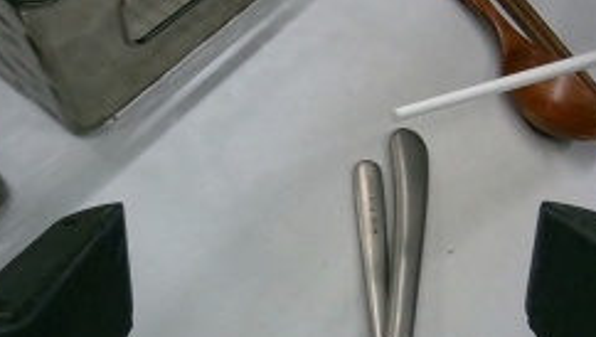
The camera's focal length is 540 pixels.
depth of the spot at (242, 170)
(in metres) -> 0.240
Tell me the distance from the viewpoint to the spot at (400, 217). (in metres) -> 0.230
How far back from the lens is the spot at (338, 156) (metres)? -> 0.250
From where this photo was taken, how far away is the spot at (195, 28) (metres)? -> 0.259
